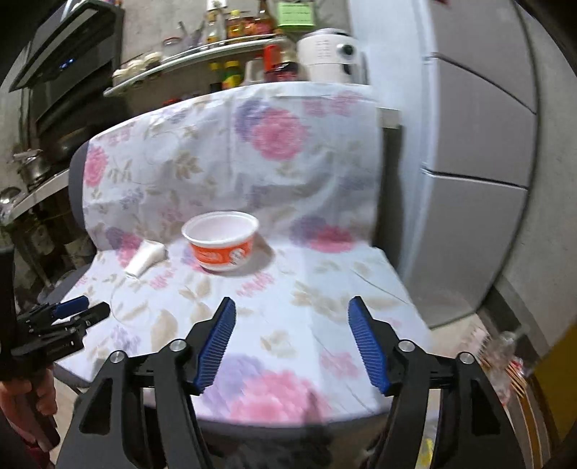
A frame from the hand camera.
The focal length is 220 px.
Can you tell how far the spot at (250, 64) is from the camera? In centimetres, please. 59.1
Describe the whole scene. A table covered with a flower-patterned cloth stands in a kitchen, with a white and orange bowl and a small white item on it. Behind it is a shelf of bottles and jars, with a cooking area on the left and a large grey fridge on the right. Black gripper fingers with blue tips reach in from the bottom, and part of another gripper and a hand show at the left edge.
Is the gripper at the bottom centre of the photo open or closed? It is open.
Of the floral cloth seen at (296, 289) and the spot at (266, 187), which has the smaller depth? floral cloth seen at (296, 289)
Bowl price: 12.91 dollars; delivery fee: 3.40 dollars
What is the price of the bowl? 12.91 dollars
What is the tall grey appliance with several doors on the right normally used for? It is normally used to keep food and drinks cold.
